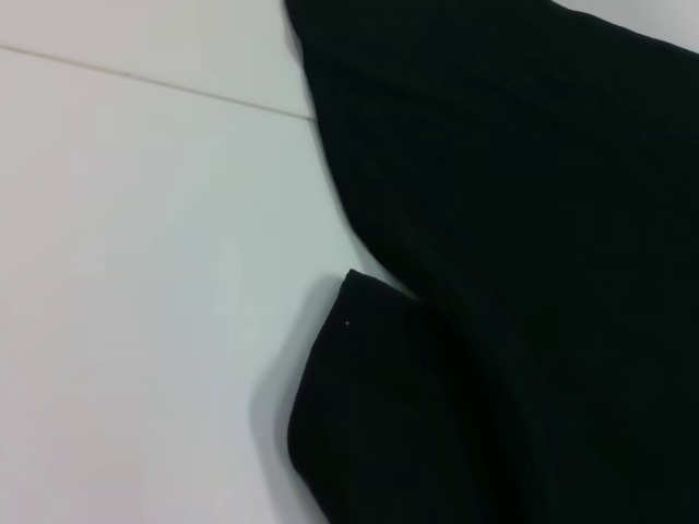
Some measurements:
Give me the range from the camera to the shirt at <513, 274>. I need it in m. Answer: About 0.332 m.
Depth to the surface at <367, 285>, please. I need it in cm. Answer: About 29.3 cm.
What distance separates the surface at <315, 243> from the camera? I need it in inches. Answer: About 11.8 in.
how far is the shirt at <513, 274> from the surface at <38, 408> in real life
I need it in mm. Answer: About 222 mm.
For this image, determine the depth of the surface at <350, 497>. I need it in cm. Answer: About 22.1 cm.
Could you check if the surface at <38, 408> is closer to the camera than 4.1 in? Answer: No.
